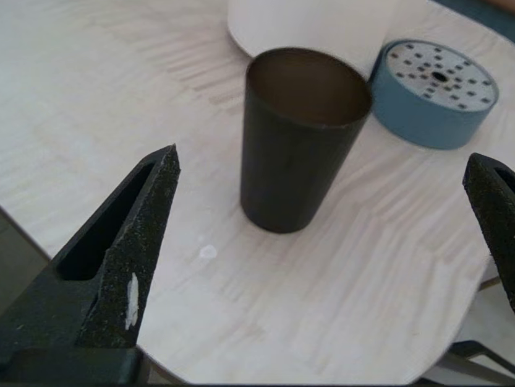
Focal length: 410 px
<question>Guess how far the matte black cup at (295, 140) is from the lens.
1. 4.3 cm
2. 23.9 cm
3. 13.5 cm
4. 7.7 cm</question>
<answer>2.</answer>
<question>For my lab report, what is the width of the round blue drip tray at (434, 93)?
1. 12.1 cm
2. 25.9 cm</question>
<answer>1.</answer>
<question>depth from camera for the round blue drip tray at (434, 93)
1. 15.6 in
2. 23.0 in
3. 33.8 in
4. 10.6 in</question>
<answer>1.</answer>
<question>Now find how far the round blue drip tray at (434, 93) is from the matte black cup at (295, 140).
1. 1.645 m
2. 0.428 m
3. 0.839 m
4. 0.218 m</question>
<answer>4.</answer>
